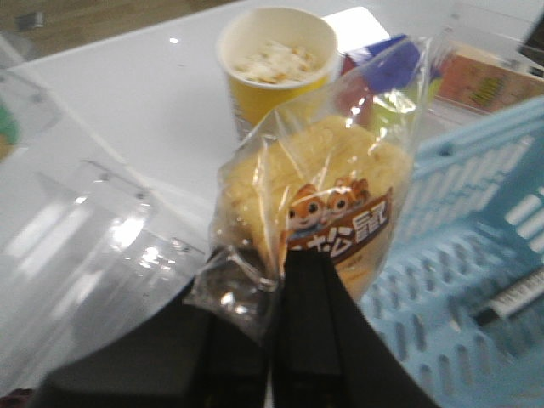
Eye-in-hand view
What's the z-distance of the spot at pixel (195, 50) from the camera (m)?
0.672 m
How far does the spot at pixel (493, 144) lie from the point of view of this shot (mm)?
351 mm
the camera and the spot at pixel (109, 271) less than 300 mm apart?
no
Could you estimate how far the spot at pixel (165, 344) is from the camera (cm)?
7.4 cm
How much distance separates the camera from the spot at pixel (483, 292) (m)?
0.447 m
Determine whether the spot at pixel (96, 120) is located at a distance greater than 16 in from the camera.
yes
